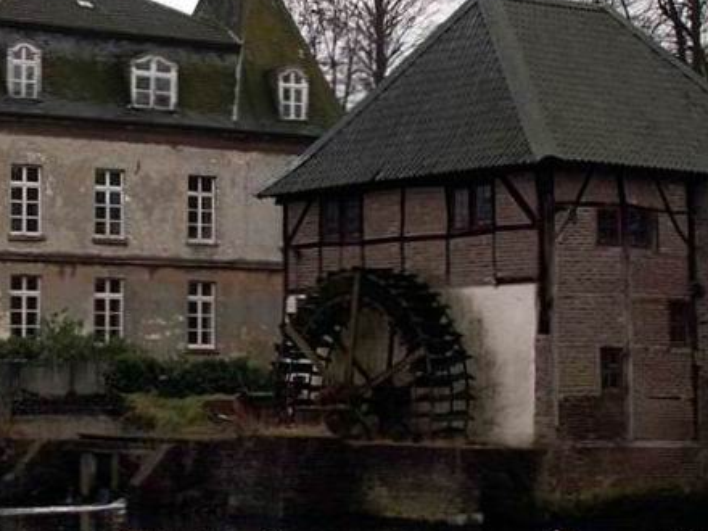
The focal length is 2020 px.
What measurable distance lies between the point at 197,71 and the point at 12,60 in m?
4.61

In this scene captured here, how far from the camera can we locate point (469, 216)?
30059 mm

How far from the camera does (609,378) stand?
29136 millimetres

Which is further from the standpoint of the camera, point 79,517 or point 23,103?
point 23,103

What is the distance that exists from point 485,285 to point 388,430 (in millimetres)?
2799

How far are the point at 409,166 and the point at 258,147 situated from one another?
1409 cm

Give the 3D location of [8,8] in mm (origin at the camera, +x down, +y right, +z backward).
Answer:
(-5376, -7230, -42306)

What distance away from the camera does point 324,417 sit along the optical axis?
3049 cm

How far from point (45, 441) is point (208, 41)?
43.1ft

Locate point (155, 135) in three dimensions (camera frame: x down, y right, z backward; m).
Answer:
(-2.77, -4.25, -43.20)

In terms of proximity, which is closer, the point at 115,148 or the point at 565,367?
the point at 565,367

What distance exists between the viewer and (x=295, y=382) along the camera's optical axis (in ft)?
104

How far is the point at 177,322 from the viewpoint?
142 feet

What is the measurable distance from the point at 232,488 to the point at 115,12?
54.0 feet

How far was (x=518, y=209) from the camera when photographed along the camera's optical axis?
29133 millimetres

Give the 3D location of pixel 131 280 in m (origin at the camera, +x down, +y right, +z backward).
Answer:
(0.32, -4.74, -42.84)

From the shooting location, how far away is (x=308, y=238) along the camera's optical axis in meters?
33.5

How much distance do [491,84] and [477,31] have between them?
154 centimetres

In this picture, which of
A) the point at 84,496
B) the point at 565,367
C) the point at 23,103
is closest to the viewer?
the point at 565,367

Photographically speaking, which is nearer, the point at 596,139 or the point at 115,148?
the point at 596,139

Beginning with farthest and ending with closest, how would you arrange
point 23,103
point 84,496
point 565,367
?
point 23,103, point 84,496, point 565,367

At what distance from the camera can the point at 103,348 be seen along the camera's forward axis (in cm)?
3900

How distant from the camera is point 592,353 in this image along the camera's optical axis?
28.9m
